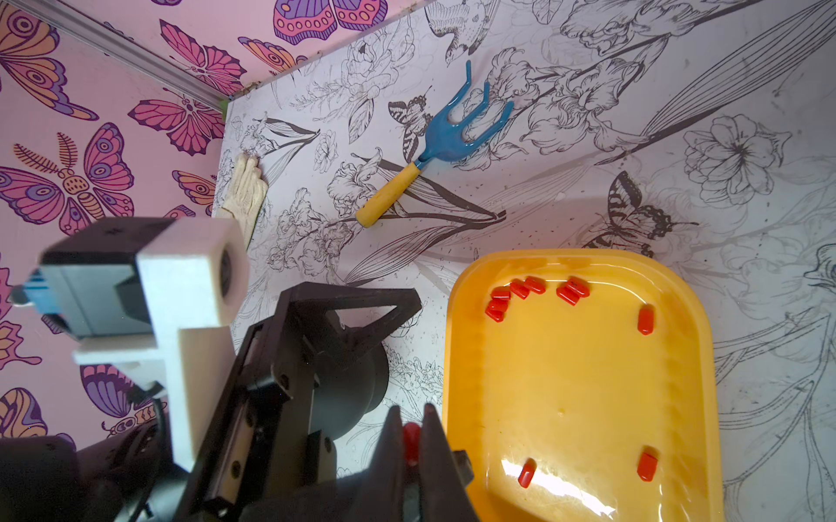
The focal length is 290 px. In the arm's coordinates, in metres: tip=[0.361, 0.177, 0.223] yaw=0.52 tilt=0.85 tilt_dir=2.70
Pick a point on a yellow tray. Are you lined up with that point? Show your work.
Yellow tray: pixel (578, 384)
Spot straight below the gripper: (539, 357)
Gap right in the image ≈ 0.029 m
Gap up in the image ≈ -0.019 m
Image right, in the arm's axes = (cos(yaw), sin(yaw)) = (cos(0.52), sin(0.52)) = (0.868, 0.497)
Image up, in the arm's axes = (-sin(yaw), cos(yaw)) = (-0.497, 0.868)
Move = gap right × image right + gap up × image up = 0.029 × (0.868, 0.497) + (-0.019) × (-0.497, 0.868) = (0.035, -0.002) m
Target = tip + move = (0.361, 0.177) + (0.035, -0.002) = (0.396, 0.175) m
Length of the move = √(0.035² + (-0.002)²) = 0.035 m
Lined up (within 0.02 m)? 0.035 ≥ 0.02, so no
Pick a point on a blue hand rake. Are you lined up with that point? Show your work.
Blue hand rake: pixel (447, 135)
Spot straight below the gripper: (539, 357)
Gap right in the image ≈ -0.080 m
Gap up in the image ≈ 0.228 m
Image right, in the arm's axes = (cos(yaw), sin(yaw)) = (cos(0.52), sin(0.52)) = (0.868, 0.497)
Image up, in the arm's axes = (-sin(yaw), cos(yaw)) = (-0.497, 0.868)
Move = gap right × image right + gap up × image up = -0.080 × (0.868, 0.497) + 0.228 × (-0.497, 0.868) = (-0.183, 0.158) m
Target = tip + move = (0.361, 0.177) + (-0.183, 0.158) = (0.178, 0.335) m
Length of the move = √((-0.183)² + 0.158²) = 0.242 m
Lined up (within 0.02 m)? 0.242 ≥ 0.02, so no
